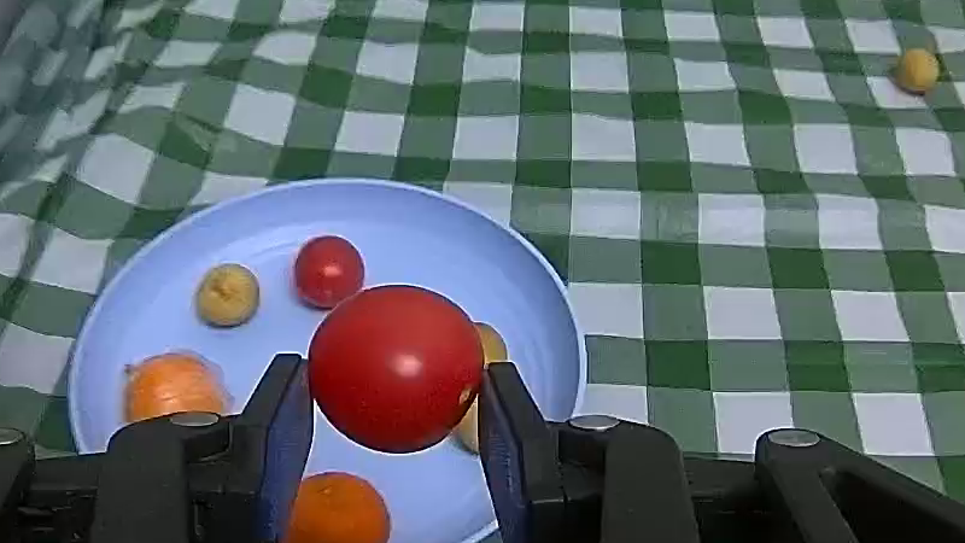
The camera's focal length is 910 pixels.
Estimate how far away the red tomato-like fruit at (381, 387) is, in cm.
14.9
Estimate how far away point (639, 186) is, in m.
0.428
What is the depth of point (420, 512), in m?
0.297
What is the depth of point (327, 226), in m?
0.406
